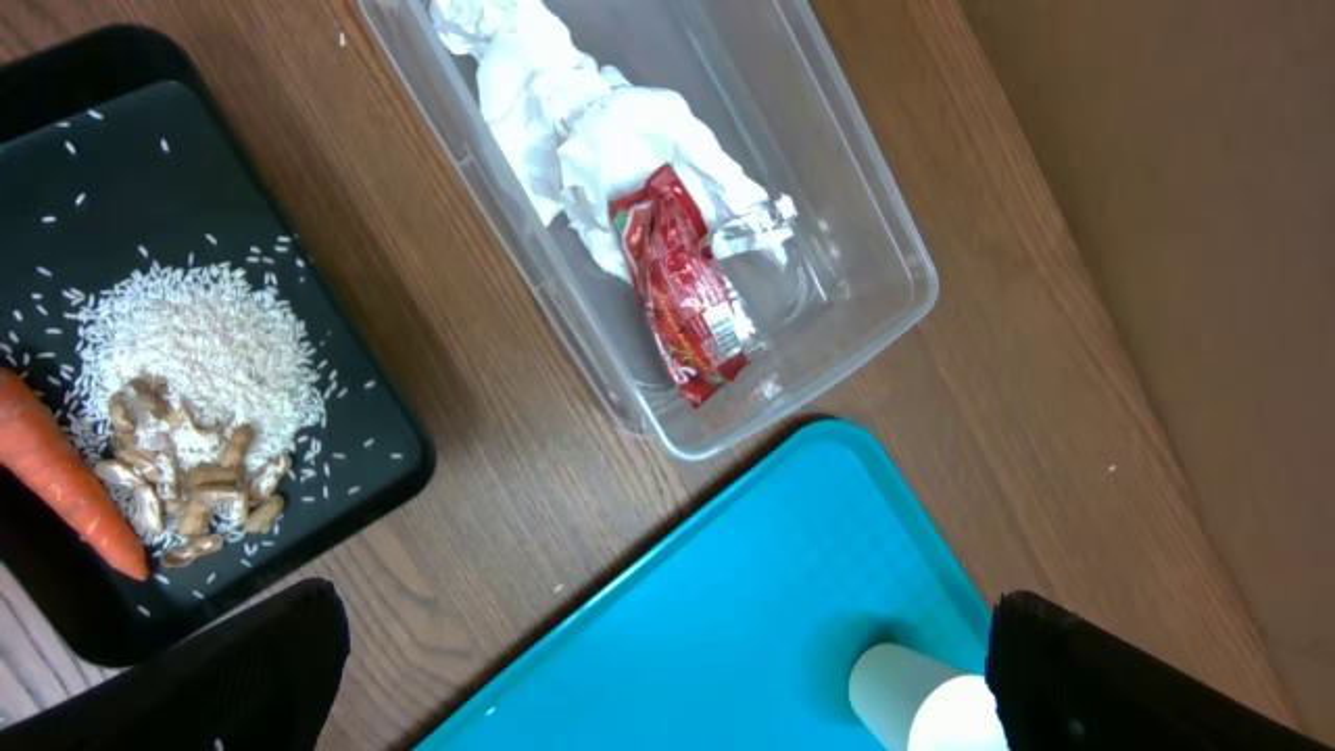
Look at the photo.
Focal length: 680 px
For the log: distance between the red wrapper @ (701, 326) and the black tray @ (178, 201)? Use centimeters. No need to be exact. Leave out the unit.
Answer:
29
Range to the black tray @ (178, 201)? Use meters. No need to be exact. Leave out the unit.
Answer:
0.36
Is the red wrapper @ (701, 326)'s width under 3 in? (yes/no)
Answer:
yes
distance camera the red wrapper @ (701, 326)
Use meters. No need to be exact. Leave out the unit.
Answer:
0.40
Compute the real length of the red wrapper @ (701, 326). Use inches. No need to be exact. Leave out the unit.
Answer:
5
